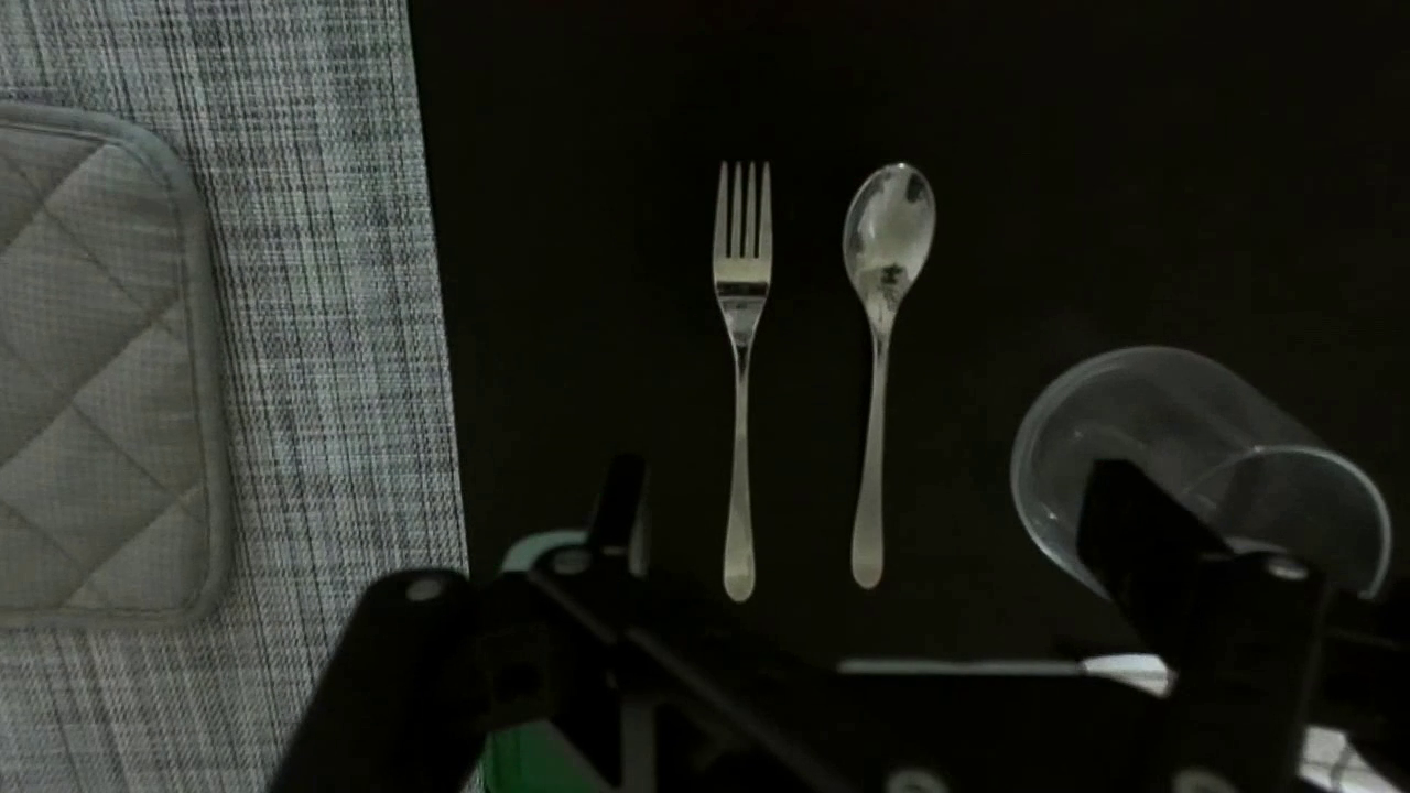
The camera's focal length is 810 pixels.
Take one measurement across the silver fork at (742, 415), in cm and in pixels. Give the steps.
Actual size ≈ 18.1 cm
Opposite edges: (742, 166), (742, 600)
Size in pixels = 600 − 166 = 434 px
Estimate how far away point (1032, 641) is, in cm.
35.8
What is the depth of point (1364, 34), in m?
0.28
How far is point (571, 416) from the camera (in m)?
0.33
